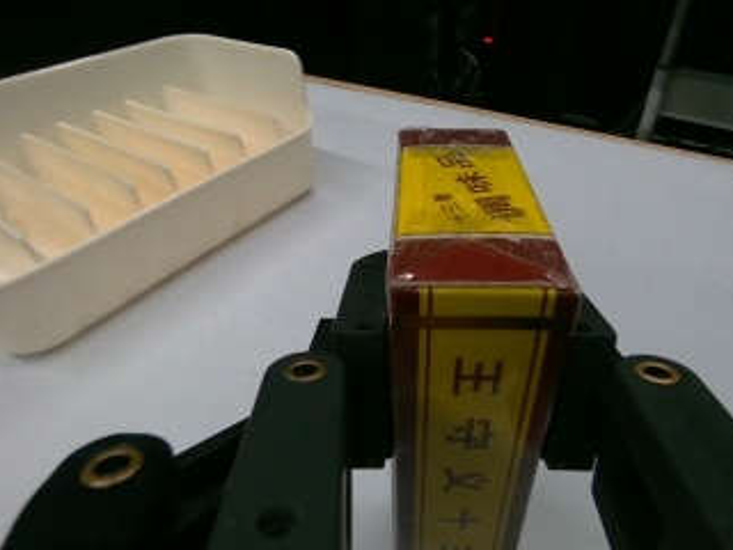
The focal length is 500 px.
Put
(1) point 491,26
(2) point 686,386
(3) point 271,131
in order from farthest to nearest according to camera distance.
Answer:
(1) point 491,26, (3) point 271,131, (2) point 686,386

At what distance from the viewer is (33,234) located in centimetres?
33.0

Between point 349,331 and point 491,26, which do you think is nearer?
point 349,331

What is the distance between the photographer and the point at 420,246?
0.241 feet

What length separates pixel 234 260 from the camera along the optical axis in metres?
0.31

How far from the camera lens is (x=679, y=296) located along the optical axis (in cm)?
25.8

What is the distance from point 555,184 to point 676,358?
0.17 m

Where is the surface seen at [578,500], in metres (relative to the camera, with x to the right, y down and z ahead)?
(0.080, 0.085, 0.180)

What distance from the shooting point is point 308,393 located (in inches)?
2.69

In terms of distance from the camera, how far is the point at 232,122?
350 mm

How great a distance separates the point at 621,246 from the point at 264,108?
26.4cm

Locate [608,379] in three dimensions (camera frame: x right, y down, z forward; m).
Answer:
(0.036, 0.016, 0.072)

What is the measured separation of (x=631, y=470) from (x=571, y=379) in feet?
0.05

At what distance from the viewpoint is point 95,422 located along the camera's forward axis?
22.8 cm

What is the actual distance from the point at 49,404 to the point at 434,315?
234 millimetres

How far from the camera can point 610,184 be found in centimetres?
35.1

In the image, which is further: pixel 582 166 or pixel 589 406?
pixel 582 166

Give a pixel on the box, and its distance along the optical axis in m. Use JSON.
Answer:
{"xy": [479, 344], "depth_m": 0.070}
